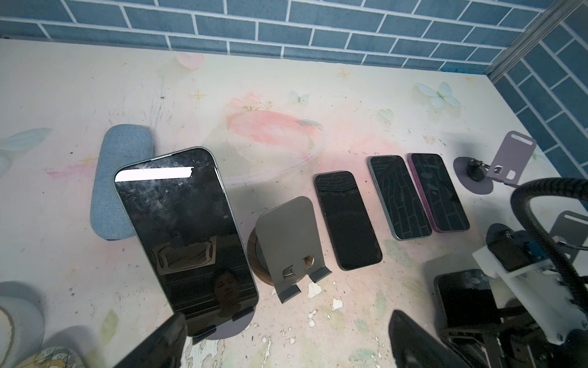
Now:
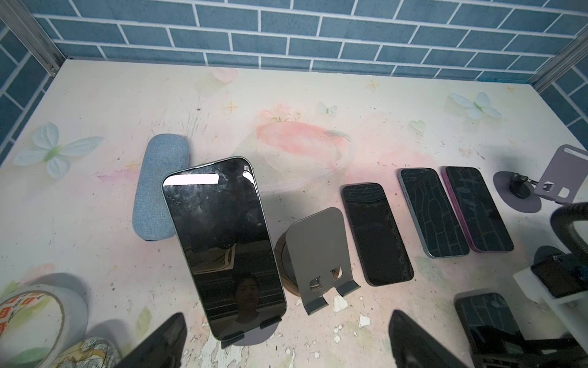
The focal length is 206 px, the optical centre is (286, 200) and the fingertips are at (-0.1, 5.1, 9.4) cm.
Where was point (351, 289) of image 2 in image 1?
[323, 274]
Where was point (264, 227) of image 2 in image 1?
[231, 219]
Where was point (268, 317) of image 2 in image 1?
[240, 309]
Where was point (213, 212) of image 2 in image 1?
[174, 206]
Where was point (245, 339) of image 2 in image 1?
[217, 332]
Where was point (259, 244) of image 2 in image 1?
[232, 237]
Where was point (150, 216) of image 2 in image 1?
[110, 214]
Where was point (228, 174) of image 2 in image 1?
[189, 166]
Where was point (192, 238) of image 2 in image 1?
[153, 235]
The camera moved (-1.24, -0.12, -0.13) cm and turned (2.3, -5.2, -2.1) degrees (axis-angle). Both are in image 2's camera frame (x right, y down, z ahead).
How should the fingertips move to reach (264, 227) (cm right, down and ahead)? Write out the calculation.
Same point in image 1: (231, 219)
Lens distortion: small
Corrected for the turn = (231, 219) rotated by (-2.3, 5.2, 2.1) degrees = (250, 225)
Parallax in x = 250 - 264 = -14 px
Pixels from centre = 250 - 286 = -36 px
Depth = (focal length × move right - pixels from centre × move ahead) / parallax = (206 × (-1.24) - (-36) × (-0.13)) / (-14) = (-255.44 - 4.68) / (-14) = -260.12 / (-14) = 18.6 cm
Right of the camera ≈ -1.9 cm
Down from the camera ≈ 2.2 cm
Offset = (right, down, depth) - fingertips = (-1.9, 2.2, 18.6) - (-0.1, 5.1, 9.4) = (-1.8, -2.9, 9.2) cm
Between the fingers? no
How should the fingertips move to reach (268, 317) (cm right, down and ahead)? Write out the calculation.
Same point in image 1: (240, 309)
Lens distortion: small, but non-square pixels can throw off triangulation
Estimated depth ≈ 19.3 cm
Right of the camera ≈ -1.6 cm
Down from the camera ≈ 10.1 cm
Offset = (right, down, depth) - fingertips = (-1.6, 10.1, 19.3) - (-0.1, 5.1, 9.4) = (-1.5, 5.0, 9.9) cm
Between the fingers? no
